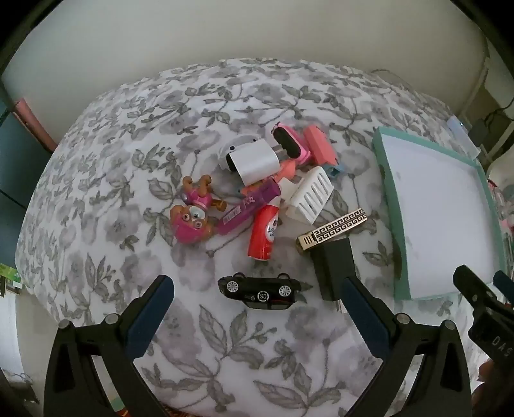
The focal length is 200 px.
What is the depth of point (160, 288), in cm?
9.2
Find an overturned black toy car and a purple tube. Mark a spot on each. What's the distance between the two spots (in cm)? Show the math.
Overturned black toy car: pixel (262, 291), depth ≈ 15.7 cm
Purple tube: pixel (247, 207), depth ≈ 18.4 cm
Gap across the image ≈ 7.3 cm
Depth gap = 18.4 - 15.7 = 2.7 cm
Distance = √(gap across the image² + depth gap²) = √(7.3² + 2.7²) = 7.8 cm
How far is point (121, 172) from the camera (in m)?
0.27
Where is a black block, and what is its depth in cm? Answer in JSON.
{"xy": [334, 268], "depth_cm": 15.0}
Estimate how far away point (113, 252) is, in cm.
21.4
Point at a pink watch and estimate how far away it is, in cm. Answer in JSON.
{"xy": [290, 144], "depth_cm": 20.9}
